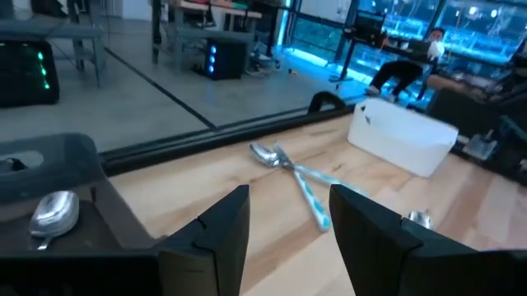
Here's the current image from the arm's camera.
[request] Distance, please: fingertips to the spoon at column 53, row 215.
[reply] 0.265 m away.
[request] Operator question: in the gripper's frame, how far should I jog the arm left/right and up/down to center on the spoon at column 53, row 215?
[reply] It's 0.216 m left and 0.091 m down in the gripper's frame.
